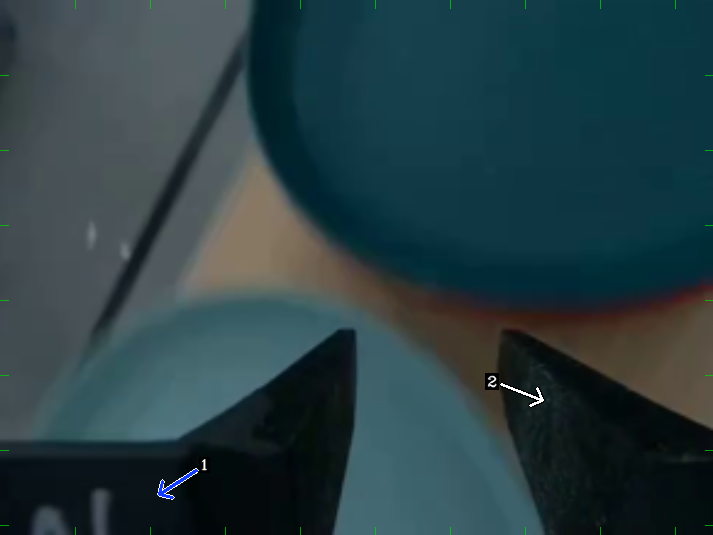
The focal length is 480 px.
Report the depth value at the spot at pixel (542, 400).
0.08 m
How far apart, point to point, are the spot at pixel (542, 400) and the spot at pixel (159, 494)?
0.06 m
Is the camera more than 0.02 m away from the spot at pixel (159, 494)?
yes
